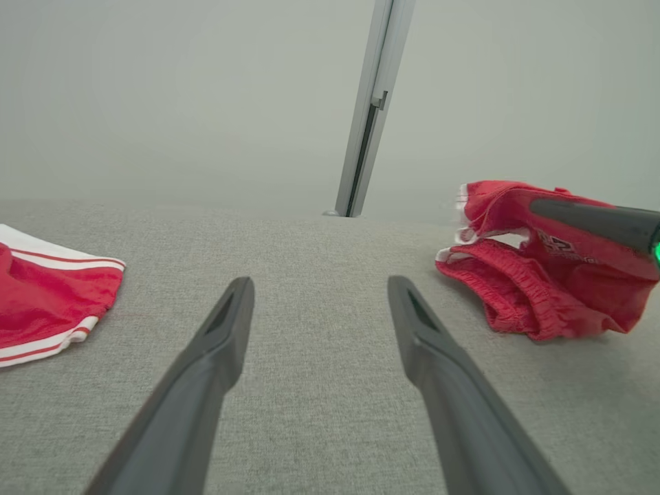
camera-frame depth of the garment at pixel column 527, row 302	26.9 cm
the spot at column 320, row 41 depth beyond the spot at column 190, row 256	30.3 cm
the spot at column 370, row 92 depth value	66.6 cm
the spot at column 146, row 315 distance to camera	23.0 cm
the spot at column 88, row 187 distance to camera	66.4 cm
